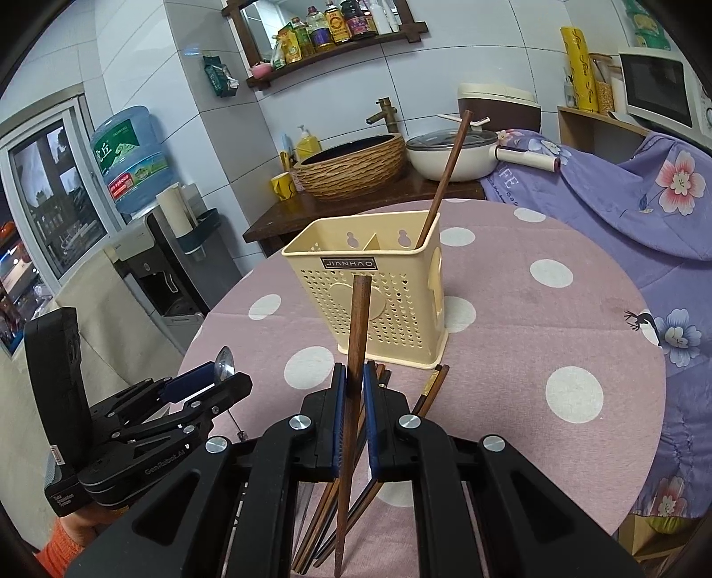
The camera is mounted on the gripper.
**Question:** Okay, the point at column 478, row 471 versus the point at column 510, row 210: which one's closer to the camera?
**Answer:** point at column 478, row 471

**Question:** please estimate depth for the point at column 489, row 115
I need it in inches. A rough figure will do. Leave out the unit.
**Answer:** 26

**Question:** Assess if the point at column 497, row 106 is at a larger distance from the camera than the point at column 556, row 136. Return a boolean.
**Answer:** false

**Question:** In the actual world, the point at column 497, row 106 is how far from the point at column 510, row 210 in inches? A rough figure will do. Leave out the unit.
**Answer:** 18

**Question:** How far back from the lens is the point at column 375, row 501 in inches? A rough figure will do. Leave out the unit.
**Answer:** 8

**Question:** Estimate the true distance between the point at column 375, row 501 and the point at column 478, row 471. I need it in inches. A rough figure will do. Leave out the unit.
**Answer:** 7

